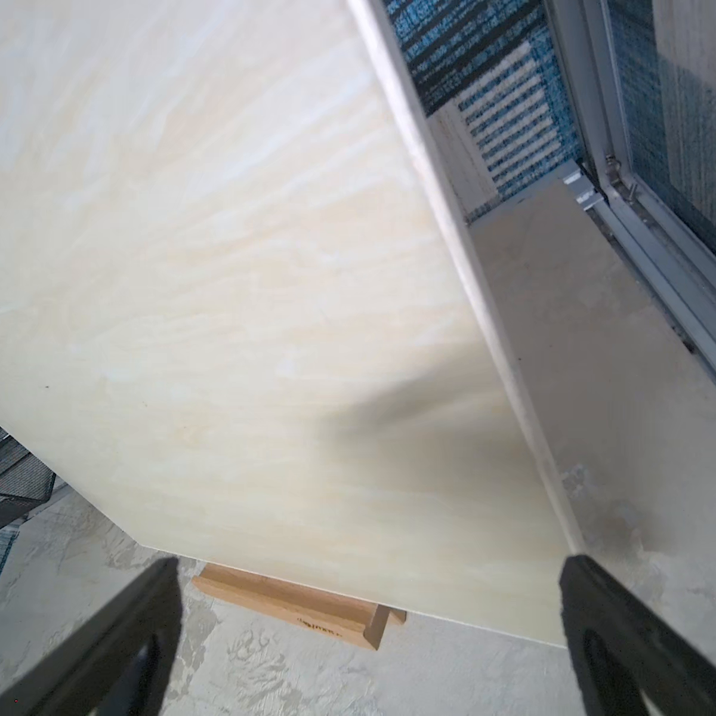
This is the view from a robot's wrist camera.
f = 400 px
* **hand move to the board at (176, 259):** Left by 6.5 centimetres / up by 5.5 centimetres / forward by 6.7 centimetres
